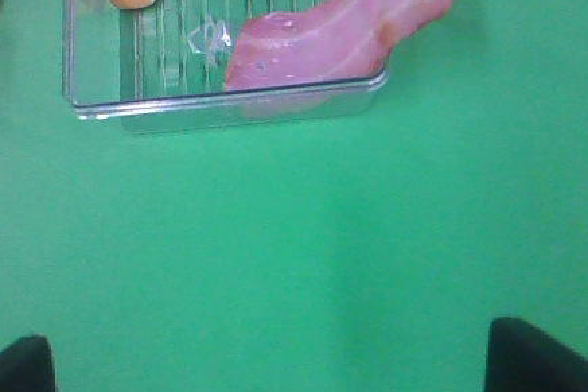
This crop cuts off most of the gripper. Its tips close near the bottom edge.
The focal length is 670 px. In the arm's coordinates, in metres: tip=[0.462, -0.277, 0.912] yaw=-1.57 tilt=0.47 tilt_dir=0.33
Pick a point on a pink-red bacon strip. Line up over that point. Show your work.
Pink-red bacon strip: pixel (338, 41)
Going straight down, the gripper lands at: (314, 304)
Gap right in the image ~ 0.011 m
Gap up in the image ~ 0.108 m
Image right, in the arm's axes = (cos(yaw), sin(yaw)) = (cos(-1.57), sin(-1.57)) = (0.001, -1.000)
Image up, in the arm's axes = (-sin(yaw), cos(yaw)) = (1.000, 0.001)
Move = gap right * image right + gap up * image up = 0.011 * (0.001, -1.000) + 0.108 * (1.000, 0.001) = (0.108, -0.011) m
Target = tip + move = (0.462, -0.277) + (0.108, -0.011) = (0.570, -0.288) m
Length of the move = sqrt(0.108**2 + (-0.011)**2) = 0.109 m
Lined up already (within 0.02 m)? 0.109 >= 0.02, so no
